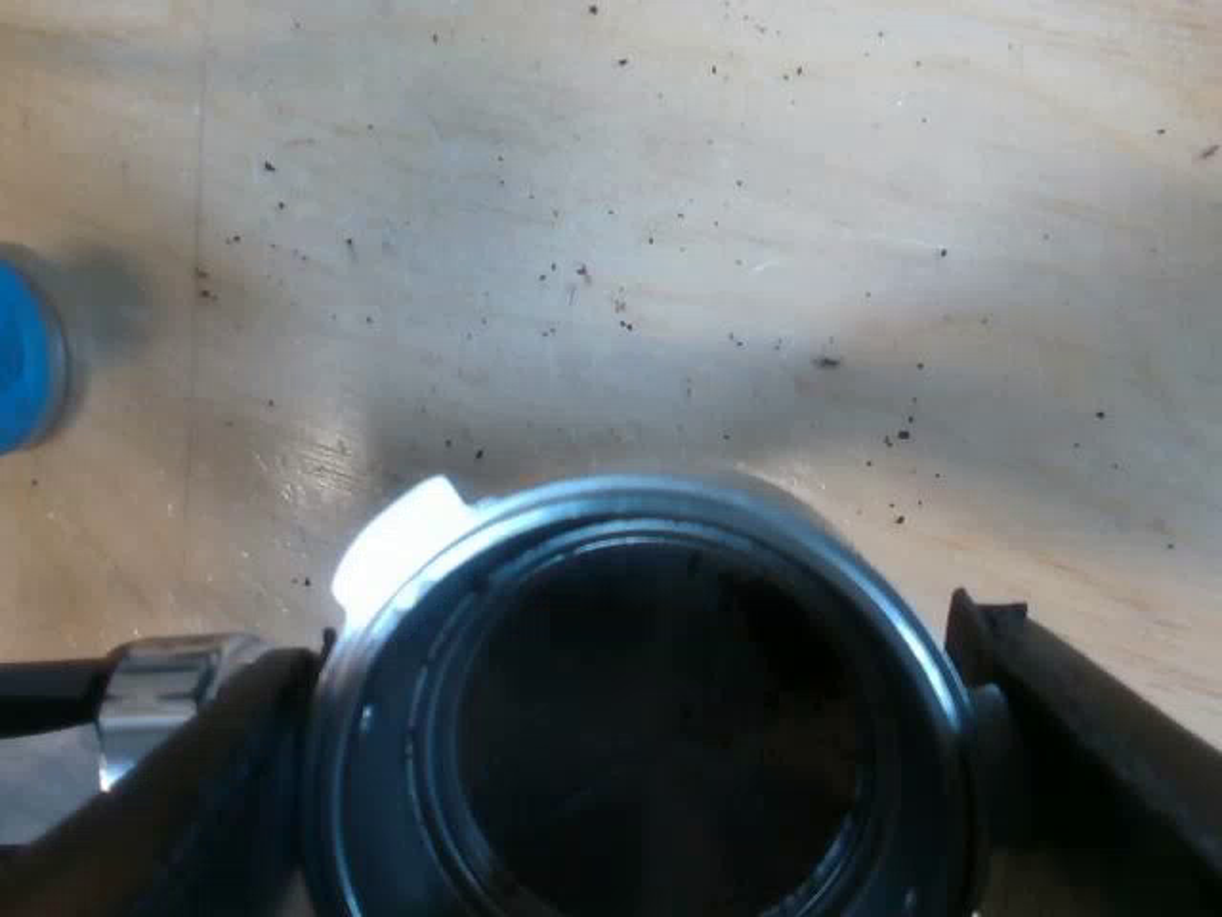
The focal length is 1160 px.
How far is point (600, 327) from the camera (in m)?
0.237
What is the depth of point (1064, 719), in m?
0.089
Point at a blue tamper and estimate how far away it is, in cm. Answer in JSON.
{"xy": [20, 354], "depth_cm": 27.6}
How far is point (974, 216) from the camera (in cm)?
20.9
